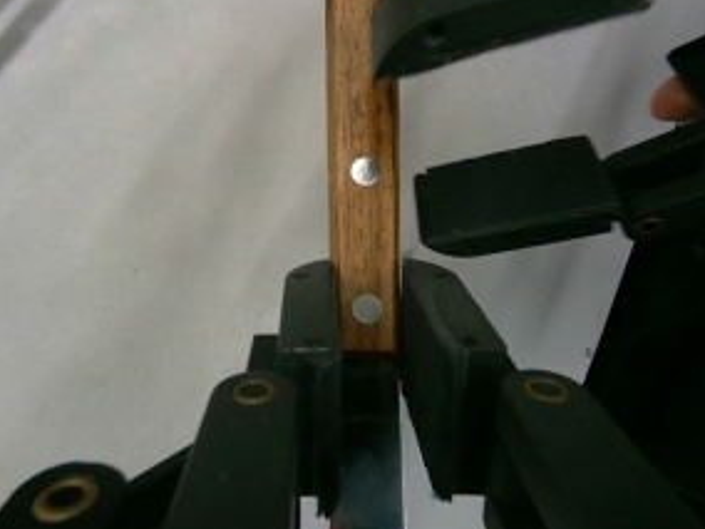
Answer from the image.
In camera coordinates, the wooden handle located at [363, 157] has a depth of 92 millimetres.
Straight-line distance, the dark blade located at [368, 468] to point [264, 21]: 165 millimetres.
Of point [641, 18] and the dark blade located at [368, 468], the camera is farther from point [641, 18].
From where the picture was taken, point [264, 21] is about 194 millimetres away.
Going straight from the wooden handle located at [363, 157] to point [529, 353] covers 115 millimetres.
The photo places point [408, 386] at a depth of 88 millimetres.
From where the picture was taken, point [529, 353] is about 181 millimetres away.
